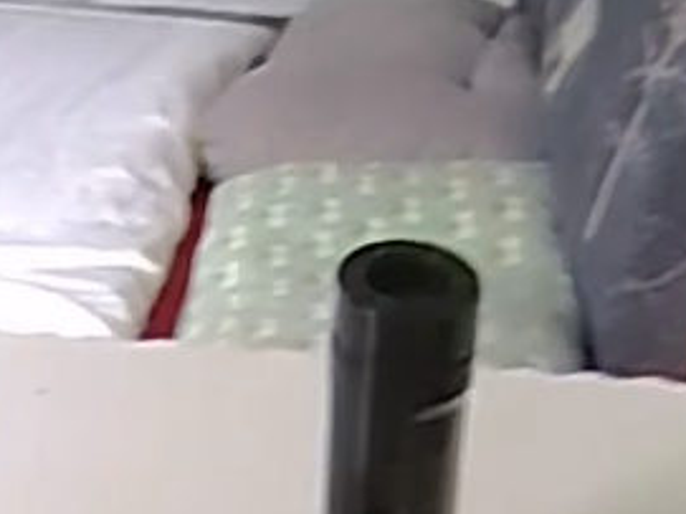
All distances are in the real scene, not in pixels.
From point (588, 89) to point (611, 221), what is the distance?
235 mm

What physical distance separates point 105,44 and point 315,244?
86.0cm

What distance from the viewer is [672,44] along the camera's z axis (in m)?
1.413

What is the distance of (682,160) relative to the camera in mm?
1315

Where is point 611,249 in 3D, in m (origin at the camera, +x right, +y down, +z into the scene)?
(0.239, -0.007, 1.401)

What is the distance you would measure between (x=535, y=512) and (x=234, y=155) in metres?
1.163

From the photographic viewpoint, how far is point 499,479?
2.936ft

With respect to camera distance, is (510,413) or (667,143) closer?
(510,413)

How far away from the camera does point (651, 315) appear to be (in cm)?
134.8

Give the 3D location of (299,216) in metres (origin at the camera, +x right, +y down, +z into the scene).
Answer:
(-0.048, -0.046, 1.748)

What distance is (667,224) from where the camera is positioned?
4.407ft

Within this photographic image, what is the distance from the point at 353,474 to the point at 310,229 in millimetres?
1017

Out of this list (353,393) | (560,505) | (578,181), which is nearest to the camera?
(353,393)

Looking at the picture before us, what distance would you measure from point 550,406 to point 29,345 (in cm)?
34.8

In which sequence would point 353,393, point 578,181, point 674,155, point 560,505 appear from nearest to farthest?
point 353,393 → point 560,505 → point 674,155 → point 578,181

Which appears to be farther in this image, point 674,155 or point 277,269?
point 277,269

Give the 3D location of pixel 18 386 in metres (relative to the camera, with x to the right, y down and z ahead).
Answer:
(-0.210, 0.083, 1.005)

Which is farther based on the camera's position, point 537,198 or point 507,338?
point 537,198

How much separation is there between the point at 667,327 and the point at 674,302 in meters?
0.054

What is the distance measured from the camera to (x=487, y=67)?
2.143 metres

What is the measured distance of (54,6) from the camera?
99.99 inches

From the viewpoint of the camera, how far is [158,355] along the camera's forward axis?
1.040m

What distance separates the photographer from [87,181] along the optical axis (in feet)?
6.050
